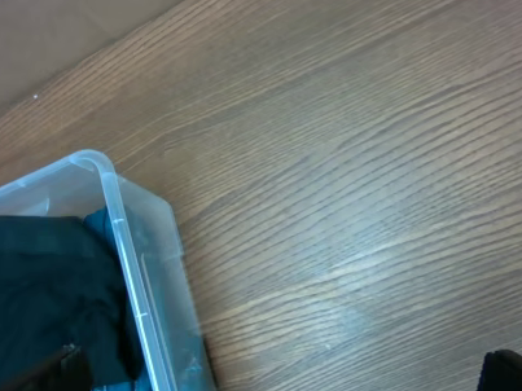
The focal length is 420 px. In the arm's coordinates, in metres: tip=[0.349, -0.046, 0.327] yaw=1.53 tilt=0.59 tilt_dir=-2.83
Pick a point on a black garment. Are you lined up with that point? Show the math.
Black garment: at (36, 282)
Spot straight below the gripper: (362, 293)
Gap right in the image ≈ -0.288 m
Gap up in the image ≈ 0.008 m
Image right, in the arm's axes = (cos(yaw), sin(yaw)) = (cos(1.53), sin(1.53)) = (0.041, 0.999)
Image up, in the arm's axes = (-sin(yaw), cos(yaw)) = (-0.999, 0.041)
Move = gap right · image right + gap up · image up = -0.288 · (0.041, 0.999) + 0.008 · (-0.999, 0.041) = (-0.020, -0.287) m
Target = tip + move = (0.349, -0.046) + (-0.020, -0.287) = (0.329, -0.333) m
Length of the move = √((-0.020)² + (-0.287)²) = 0.288 m
Lined up (within 0.02 m)? 0.288 ≥ 0.02, so no
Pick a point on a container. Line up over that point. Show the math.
Container: at (77, 185)
Spot straight below the gripper: (362, 293)
Gap right in the image ≈ -0.257 m
Gap up in the image ≈ 0.100 m
Image right, in the arm's axes = (cos(yaw), sin(yaw)) = (cos(1.53), sin(1.53)) = (0.041, 0.999)
Image up, in the arm's axes = (-sin(yaw), cos(yaw)) = (-0.999, 0.041)
Move = gap right · image right + gap up · image up = -0.257 · (0.041, 0.999) + 0.100 · (-0.999, 0.041) = (-0.110, -0.253) m
Target = tip + move = (0.349, -0.046) + (-0.110, -0.253) = (0.239, -0.299) m
Length of the move = √((-0.110)² + (-0.253)²) = 0.276 m
Lined up before the move (within 0.02 m)? 0.276 ≥ 0.02, so no
